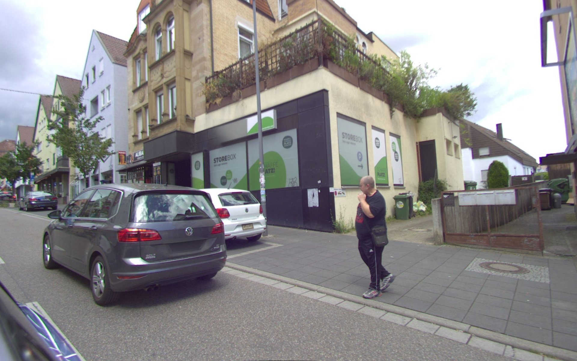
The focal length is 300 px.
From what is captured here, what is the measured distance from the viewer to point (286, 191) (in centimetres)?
1096

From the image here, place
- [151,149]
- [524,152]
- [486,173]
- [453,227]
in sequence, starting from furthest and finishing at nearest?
[524,152] → [486,173] → [151,149] → [453,227]

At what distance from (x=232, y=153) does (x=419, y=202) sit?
990cm

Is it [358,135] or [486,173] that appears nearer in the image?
[358,135]

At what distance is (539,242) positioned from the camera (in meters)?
6.55

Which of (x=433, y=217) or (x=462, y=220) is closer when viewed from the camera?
(x=462, y=220)

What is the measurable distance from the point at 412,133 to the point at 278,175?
9.54m

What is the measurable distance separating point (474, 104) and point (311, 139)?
14416 mm

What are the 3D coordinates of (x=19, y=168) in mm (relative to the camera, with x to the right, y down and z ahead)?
(-26171, -1108, 29733)

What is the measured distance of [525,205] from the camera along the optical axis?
6.68m

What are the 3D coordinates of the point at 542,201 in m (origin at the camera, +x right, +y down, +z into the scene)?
(5.62, 0.46, 6.52)

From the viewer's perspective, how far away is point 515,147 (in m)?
40.6

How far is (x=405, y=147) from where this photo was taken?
15.8 m

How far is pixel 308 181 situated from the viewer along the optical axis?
405 inches

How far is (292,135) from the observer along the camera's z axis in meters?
10.9

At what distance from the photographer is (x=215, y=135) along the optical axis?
13861 millimetres

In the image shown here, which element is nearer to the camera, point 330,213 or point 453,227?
point 453,227

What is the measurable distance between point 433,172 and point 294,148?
10.1m

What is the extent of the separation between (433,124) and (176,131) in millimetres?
13807

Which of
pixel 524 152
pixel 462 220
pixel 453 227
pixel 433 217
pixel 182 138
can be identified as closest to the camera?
pixel 453 227

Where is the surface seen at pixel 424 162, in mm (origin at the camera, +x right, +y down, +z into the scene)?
(8052, -955, 17157)

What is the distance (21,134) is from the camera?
5302cm

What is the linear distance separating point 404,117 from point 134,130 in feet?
55.4
